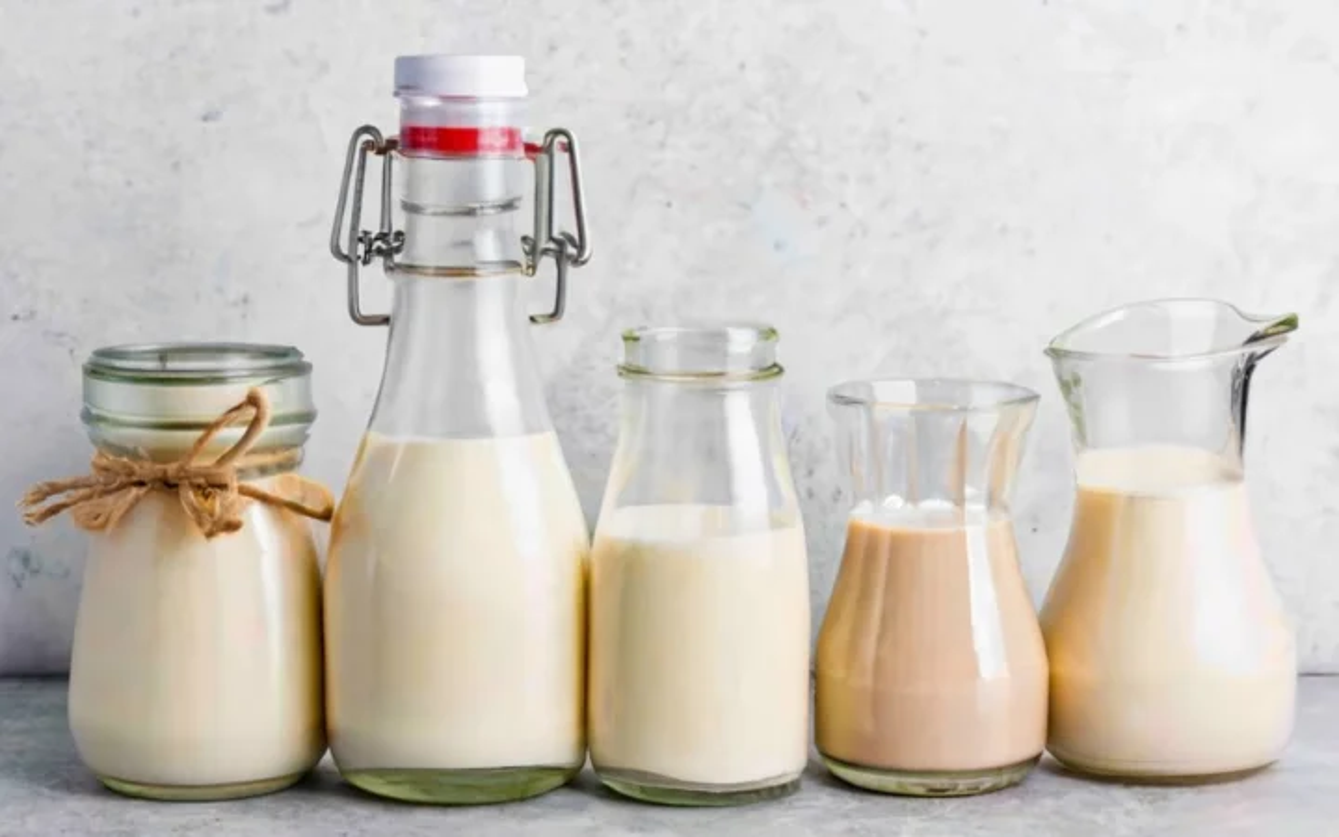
Please compute the straight-line distance between the twine bow seen at column 183, row 478 and the brown liquid seen at column 930, row 650. Measure in cm.
=> 20 cm
The heavy cream seen at column 456, row 607 — how wide is it in reality, in cm?
=> 7 cm
size check: the white ceramic bottle cap seen at column 462, row 77 or the twine bow seen at column 183, row 478, which wins?
=> the twine bow
Give me the width of the brown liquid seen at column 930, row 650, please. Measure in cm.
=> 6 cm
How far are the heavy cream seen at column 456, row 607 and the white ceramic bottle cap seen at column 462, row 77 from each other, in cm?
=> 14 cm
